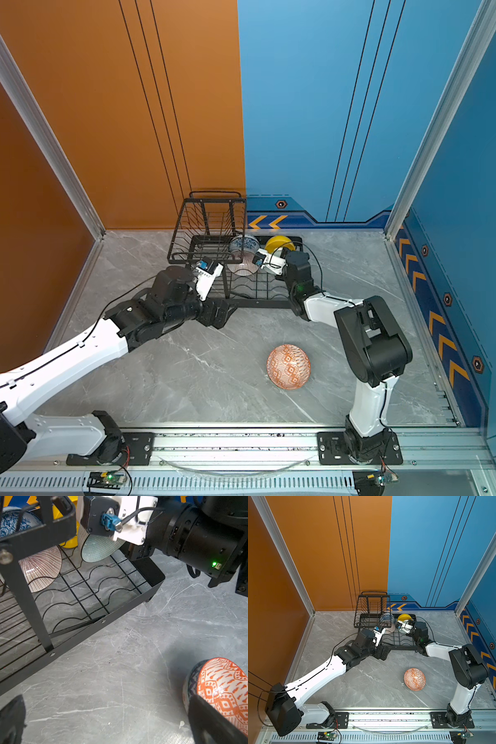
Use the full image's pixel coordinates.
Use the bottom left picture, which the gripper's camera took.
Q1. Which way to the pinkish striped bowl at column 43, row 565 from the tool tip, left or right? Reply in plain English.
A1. To line up with the pinkish striped bowl at column 43, row 565, the gripper must shift left.

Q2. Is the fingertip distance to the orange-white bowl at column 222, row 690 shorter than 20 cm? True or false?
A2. False

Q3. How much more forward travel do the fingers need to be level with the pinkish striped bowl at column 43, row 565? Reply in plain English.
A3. Moving straight along its axis, the tool tip reaches the level of the pinkish striped bowl at column 43, row 565 after 293 mm.

